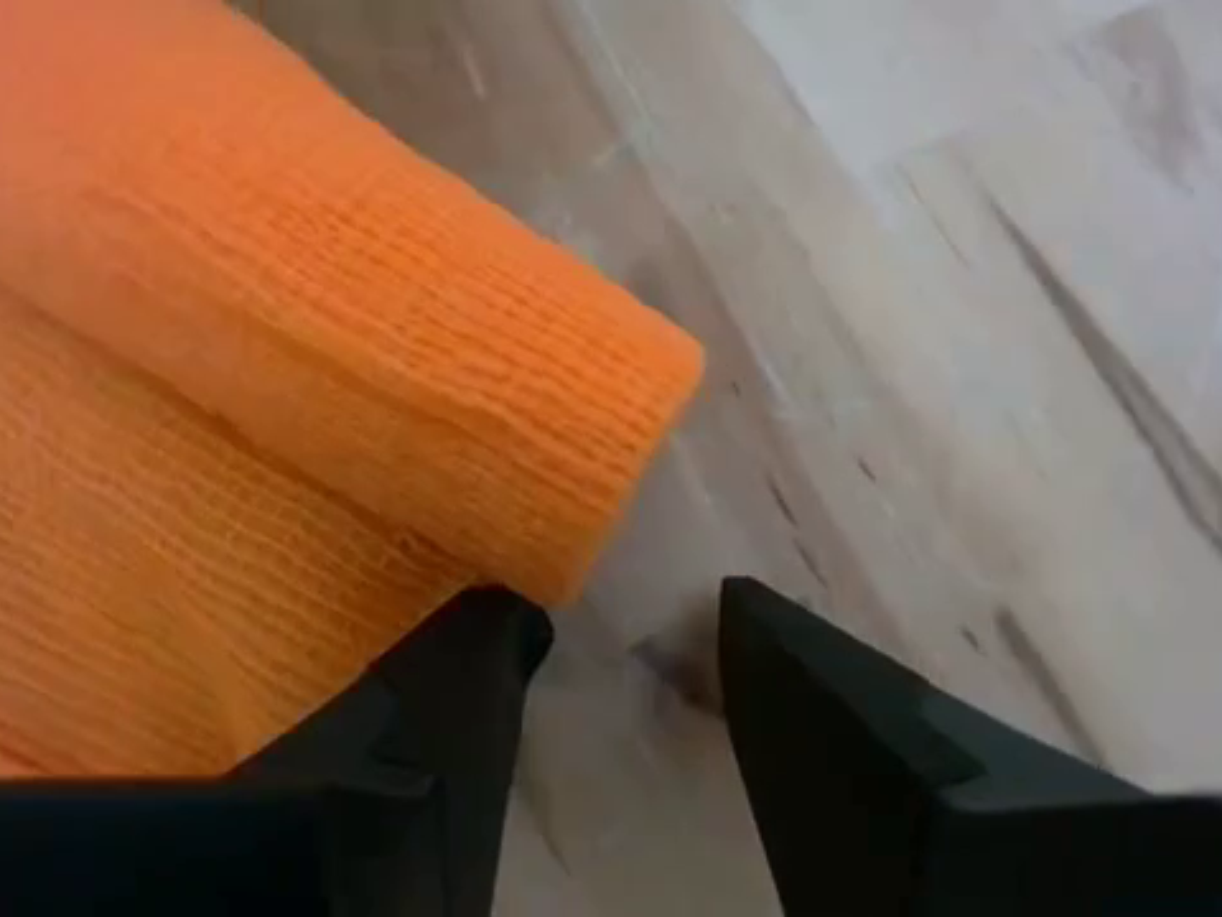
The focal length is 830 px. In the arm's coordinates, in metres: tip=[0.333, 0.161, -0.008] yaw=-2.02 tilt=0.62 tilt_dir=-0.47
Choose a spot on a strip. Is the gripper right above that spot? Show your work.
Strip: pixel (31, 561)
Going straight down, the gripper lands at: (623, 603)
Offset right in the image ≈ -0.075 m
Offset up in the image ≈ 0.004 m
Image right, in the arm's axes = (cos(yaw), sin(yaw)) = (cos(-2.02), sin(-2.02)) = (-0.434, -0.901)
Image up, in the arm's axes = (-sin(yaw), cos(yaw)) = (0.901, -0.434)
Move = offset right × image right + offset up × image up = -0.075 × (-0.434, -0.901) + 0.004 × (0.901, -0.434) = (0.036, 0.066) m
Goal = tip + move = (0.333, 0.161) + (0.036, 0.066) = (0.369, 0.227) m
Distance to move = √(0.036² + 0.066²) = 0.075 m
Lined up (within 0.02 m)? 0.075 ≥ 0.02, so no
